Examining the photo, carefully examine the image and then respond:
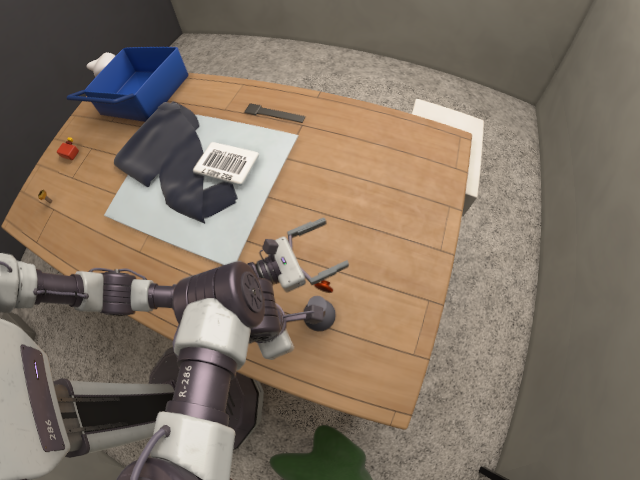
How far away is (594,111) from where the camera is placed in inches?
48.80

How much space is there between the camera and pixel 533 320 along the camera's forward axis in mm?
1500

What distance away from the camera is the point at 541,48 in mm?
1679

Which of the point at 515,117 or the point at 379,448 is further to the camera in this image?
the point at 515,117

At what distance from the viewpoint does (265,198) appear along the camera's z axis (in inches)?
39.85

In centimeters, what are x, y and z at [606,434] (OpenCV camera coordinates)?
(96.6, 65.6, 65.4)

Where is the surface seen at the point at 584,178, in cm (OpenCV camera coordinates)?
(138.9, -32.3, 130.0)

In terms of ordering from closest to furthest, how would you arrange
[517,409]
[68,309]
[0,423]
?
1. [0,423]
2. [517,409]
3. [68,309]

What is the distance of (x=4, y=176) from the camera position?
1.463 metres

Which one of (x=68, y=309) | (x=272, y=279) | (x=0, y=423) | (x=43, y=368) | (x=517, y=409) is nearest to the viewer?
(x=0, y=423)

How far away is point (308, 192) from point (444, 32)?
6.267 ft

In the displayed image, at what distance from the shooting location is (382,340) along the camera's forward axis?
83.9 centimetres

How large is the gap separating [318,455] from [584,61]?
8.604 feet

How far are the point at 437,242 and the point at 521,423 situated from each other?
1.121 meters

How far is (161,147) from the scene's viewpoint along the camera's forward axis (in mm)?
1111

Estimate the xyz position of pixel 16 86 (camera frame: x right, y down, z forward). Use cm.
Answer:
(-200.5, -101.4, 131.5)

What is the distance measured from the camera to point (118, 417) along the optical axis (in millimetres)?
747

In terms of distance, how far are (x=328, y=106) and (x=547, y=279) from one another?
1.449 metres

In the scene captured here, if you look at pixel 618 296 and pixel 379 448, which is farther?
pixel 379 448

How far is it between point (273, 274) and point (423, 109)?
93.0 cm

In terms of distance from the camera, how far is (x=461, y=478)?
1214 millimetres

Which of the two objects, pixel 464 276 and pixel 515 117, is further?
pixel 515 117

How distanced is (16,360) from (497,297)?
1.907 metres
